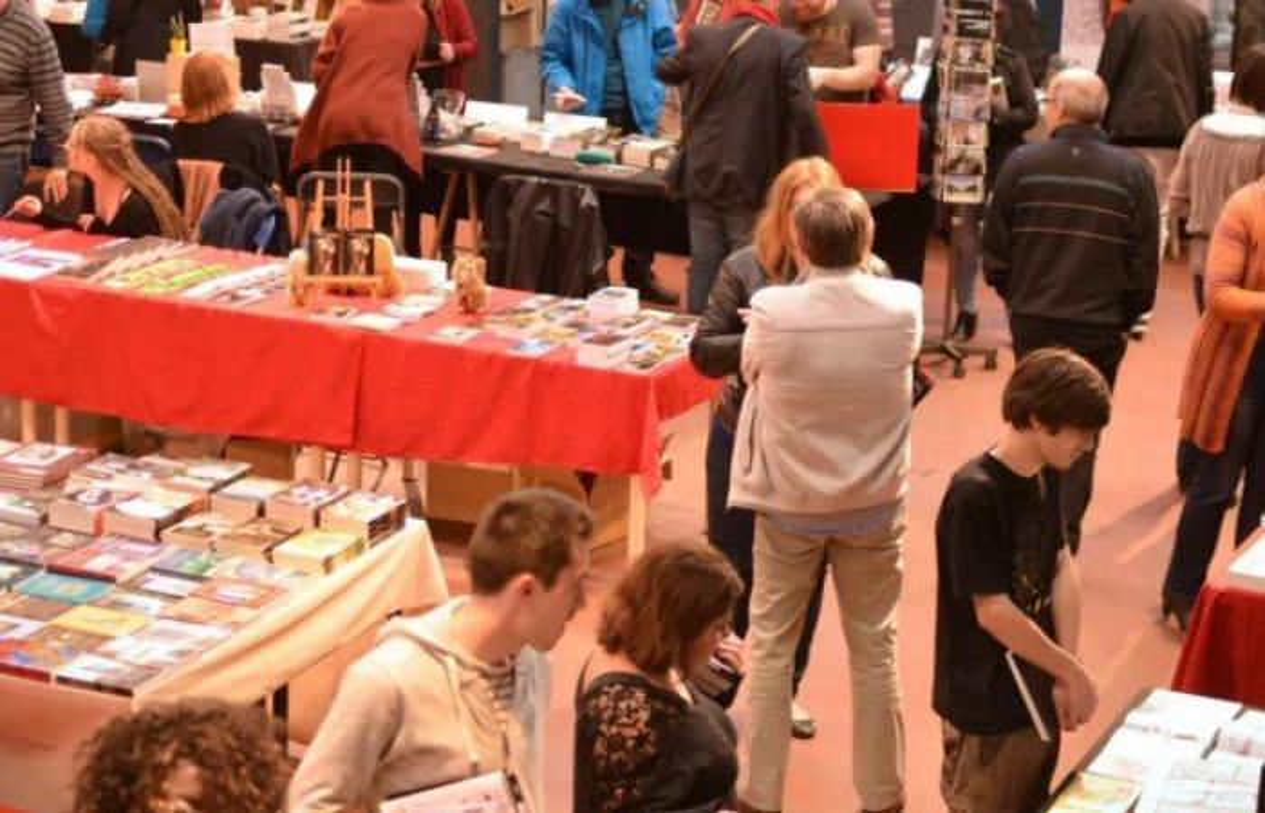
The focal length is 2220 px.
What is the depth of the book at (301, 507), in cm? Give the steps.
Edges: (264, 514), (349, 490)
Physical size ≈ 21.1 cm
Apparent size = √((349 - 264)² + (514 - 490)²) = 88 px
Distance from the camera = focal length · physical size / apparent size = 2220 · 21.1 / 88 = 532.3 cm
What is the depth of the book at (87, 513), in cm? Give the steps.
Edges: (48, 524), (136, 493)
Physical size ≈ 21.9 cm
Apparent size = √((136 - 48)² + (524 - 493)²) = 93 px
Distance from the camera = focal length · physical size / apparent size = 2220 · 21.9 / 93 = 522.8 cm
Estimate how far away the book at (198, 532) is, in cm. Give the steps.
Edges: (161, 539), (236, 522)
Physical size ≈ 18.1 cm
Apparent size = √((236 - 161)² + (539 - 522)²) = 77 px
Distance from the camera = focal length · physical size / apparent size = 2220 · 18.1 / 77 = 521.8 cm
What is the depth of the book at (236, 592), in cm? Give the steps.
Edges: (198, 587), (276, 599)
Physical size ≈ 16.7 cm
Apparent size = √((276 - 198)² + (599 - 587)²) = 79 px
Distance from the camera = focal length · physical size / apparent size = 2220 · 16.7 / 79 = 469.3 cm
